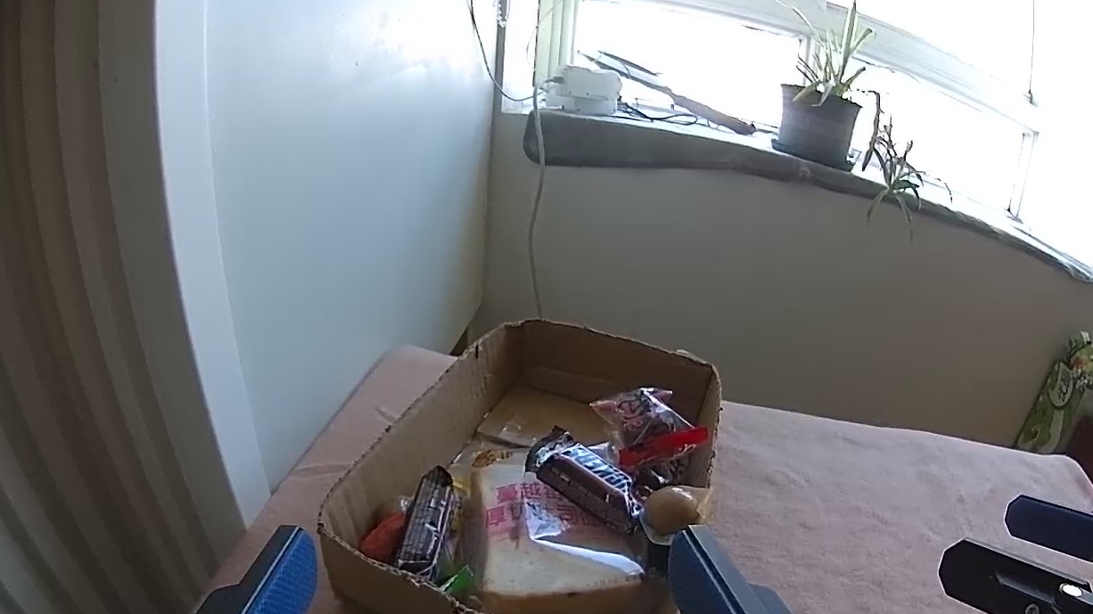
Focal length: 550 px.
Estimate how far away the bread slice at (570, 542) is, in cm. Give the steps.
True size ~ 7.5 cm
Endpoints: (475, 547), (625, 540)
Apparent size = sqrt((625 - 475)**2 + (547 - 540)**2) = 150 px
Depth = focal length * true size / apparent size = 550 * 7.5 / 150 = 27.5 cm
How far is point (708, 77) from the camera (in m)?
1.22
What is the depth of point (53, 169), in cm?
20.0
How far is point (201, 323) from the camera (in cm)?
23.9
